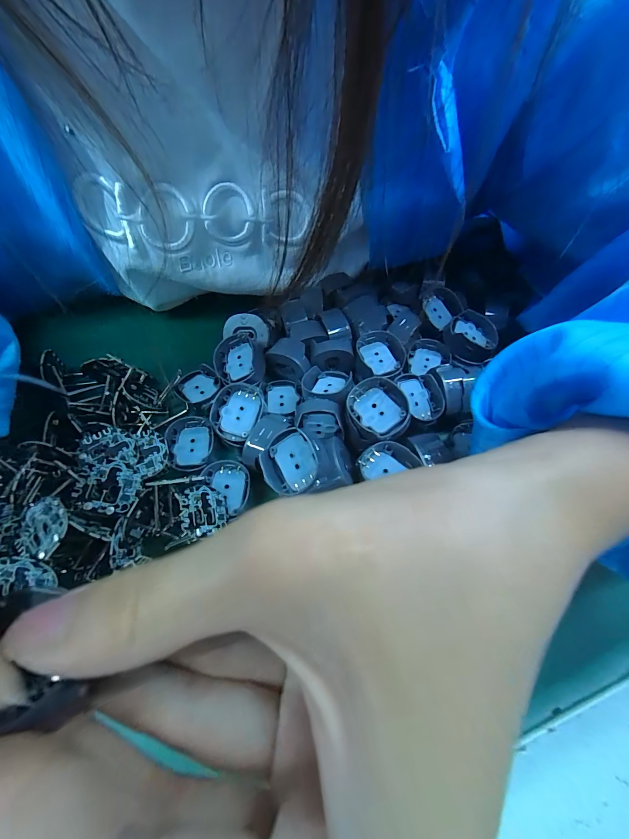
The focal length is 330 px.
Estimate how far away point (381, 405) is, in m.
0.15
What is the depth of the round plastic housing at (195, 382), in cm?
19.0
